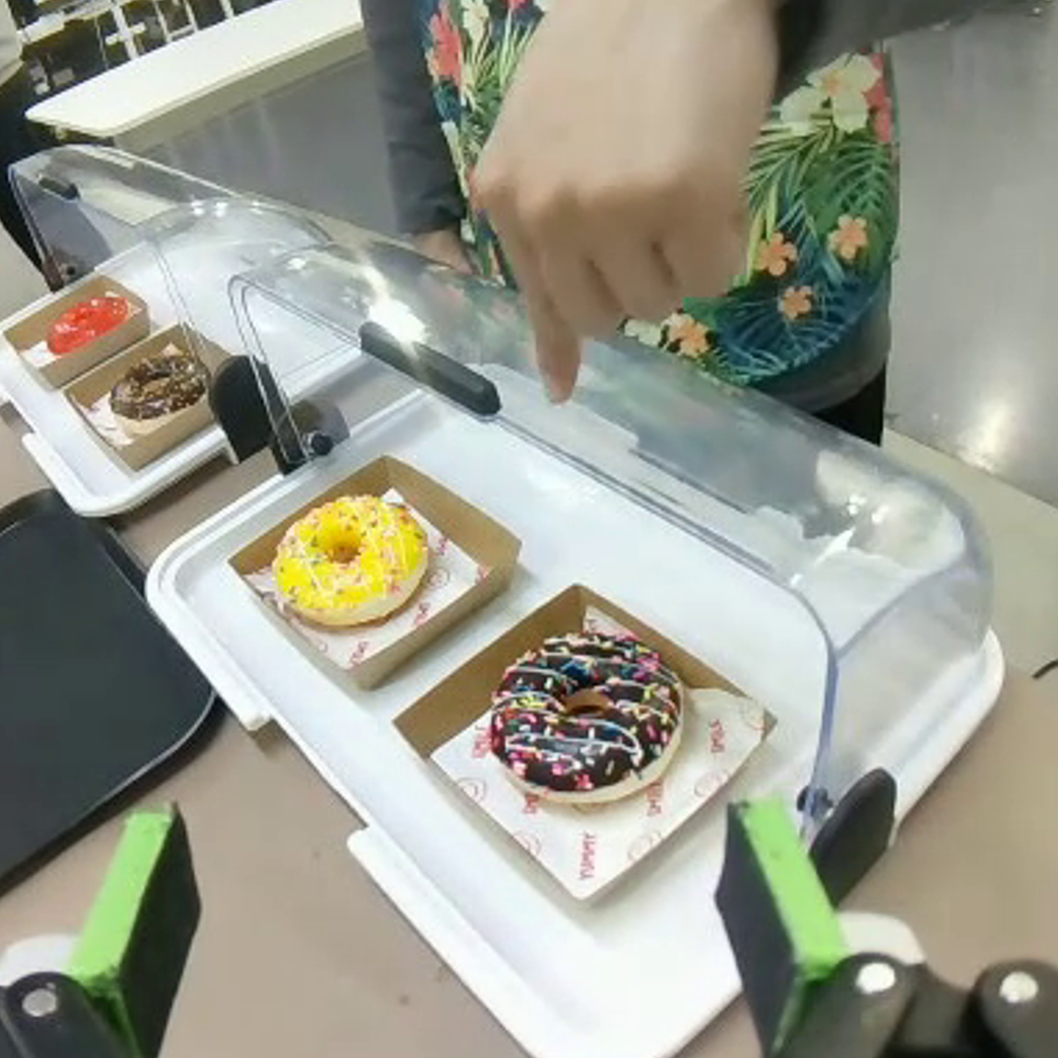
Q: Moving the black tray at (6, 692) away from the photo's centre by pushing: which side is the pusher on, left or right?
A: right
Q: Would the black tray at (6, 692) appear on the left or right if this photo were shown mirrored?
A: right
